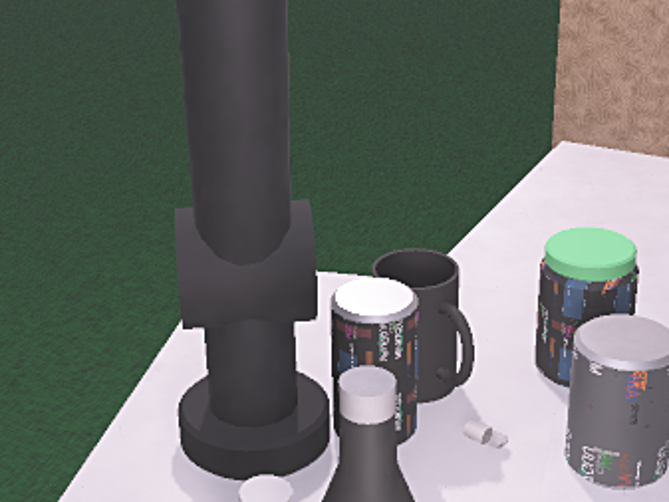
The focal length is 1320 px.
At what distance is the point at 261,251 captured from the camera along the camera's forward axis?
3.041 ft

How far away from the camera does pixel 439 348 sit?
3.523 ft

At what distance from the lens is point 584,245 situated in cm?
108.3

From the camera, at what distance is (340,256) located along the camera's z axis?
2703mm

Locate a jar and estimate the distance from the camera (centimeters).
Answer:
(580,290), 106.0 centimeters

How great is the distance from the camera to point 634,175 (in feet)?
4.869

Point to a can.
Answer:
(622, 401)
